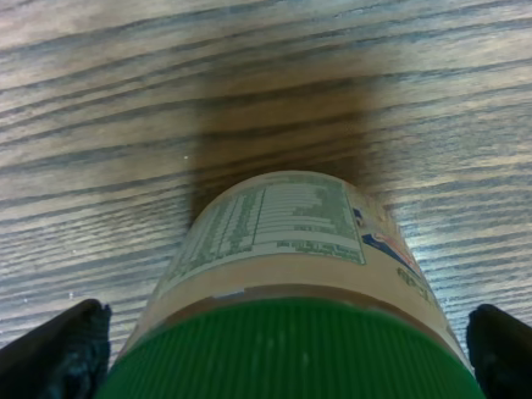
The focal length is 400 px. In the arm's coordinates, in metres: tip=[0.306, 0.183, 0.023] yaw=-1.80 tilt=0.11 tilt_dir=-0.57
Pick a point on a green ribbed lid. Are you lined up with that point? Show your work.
Green ribbed lid: pixel (282, 348)
Where the gripper would land: (295, 256)
Offset right in the image ≈ -0.003 m
Offset up in the image ≈ 0.026 m (as if seen from straight overhead; perspective puts the point's pixel below the landing spot)
Image right, in the arm's axes = (cos(yaw), sin(yaw)) = (cos(-1.80), sin(-1.80)) = (-0.227, -0.974)
Image up, in the arm's axes = (-sin(yaw), cos(yaw)) = (0.974, -0.227)
Move = offset right × image right + offset up × image up = -0.003 × (-0.227, -0.974) + 0.026 × (0.974, -0.227) = (0.026, -0.003) m
Target = tip + move = (0.306, 0.183) + (0.026, -0.003) = (0.332, 0.180) m
Length of the move = √(0.026² + (-0.003)²) = 0.026 m
Lined up (within 0.02 m)? 0.026 ≥ 0.02, so no
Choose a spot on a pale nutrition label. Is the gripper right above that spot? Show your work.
Pale nutrition label: pixel (287, 215)
Where the gripper would land: (295, 256)
Offset right in the image ≈ -0.003 m
Offset up in the image ≈ 0.029 m
Image right, in the arm's axes = (cos(yaw), sin(yaw)) = (cos(-1.80), sin(-1.80)) = (-0.227, -0.974)
Image up, in the arm's axes = (-sin(yaw), cos(yaw)) = (0.974, -0.227)
Move = offset right × image right + offset up × image up = -0.003 × (-0.227, -0.974) + 0.029 × (0.974, -0.227) = (0.029, -0.004) m
Target = tip + move = (0.306, 0.183) + (0.029, -0.004) = (0.335, 0.179) m
Length of the move = √(0.029² + (-0.004)²) = 0.029 m
Lined up (within 0.02 m)? 0.029 ≥ 0.02, so no
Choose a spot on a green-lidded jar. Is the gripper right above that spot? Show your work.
Green-lidded jar: pixel (293, 312)
Where the gripper would land: (295, 256)
Offset right in the image ≈ -0.001 m
Offset up in the image ≈ 0.027 m (as if seen from straight overhead; perspective puts the point's pixel below the landing spot)
Image right, in the arm's axes = (cos(yaw), sin(yaw)) = (cos(-1.80), sin(-1.80)) = (-0.227, -0.974)
Image up, in the arm's axes = (-sin(yaw), cos(yaw)) = (0.974, -0.227)
Move = offset right × image right + offset up × image up = -0.001 × (-0.227, -0.974) + 0.027 × (0.974, -0.227) = (0.027, -0.005) m
Target = tip + move = (0.306, 0.183) + (0.027, -0.005) = (0.333, 0.178) m
Length of the move = √(0.027² + (-0.005)²) = 0.027 m
Lined up (within 0.02 m)? 0.027 ≥ 0.02, so no
